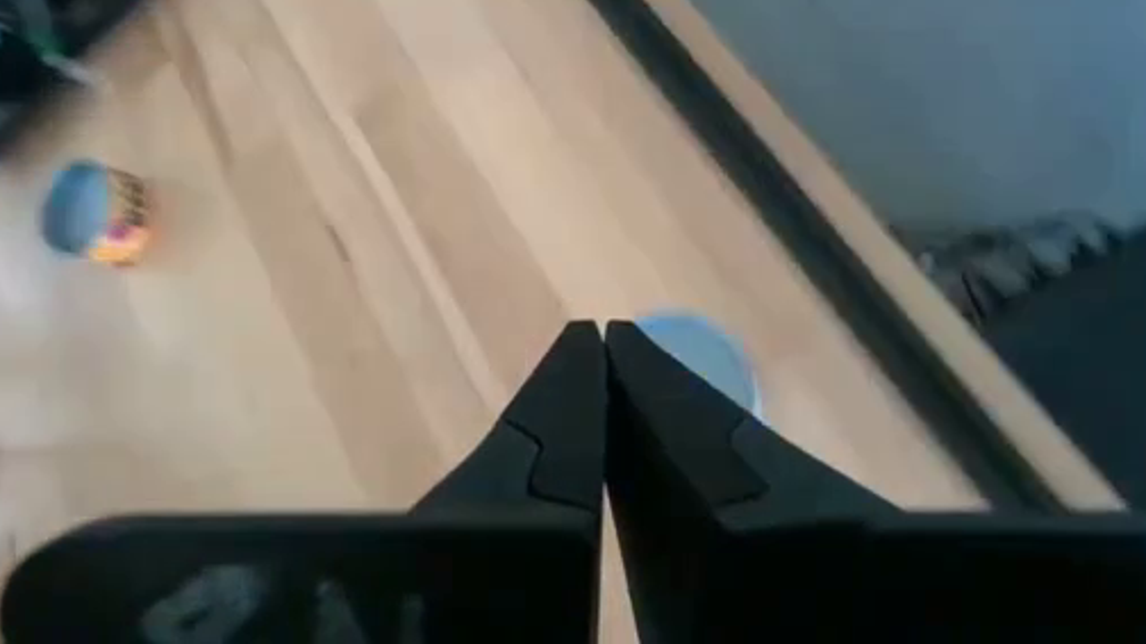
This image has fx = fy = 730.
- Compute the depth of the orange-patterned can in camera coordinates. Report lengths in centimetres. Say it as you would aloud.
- Forty-five centimetres.
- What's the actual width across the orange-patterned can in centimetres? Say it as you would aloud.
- Seven centimetres.
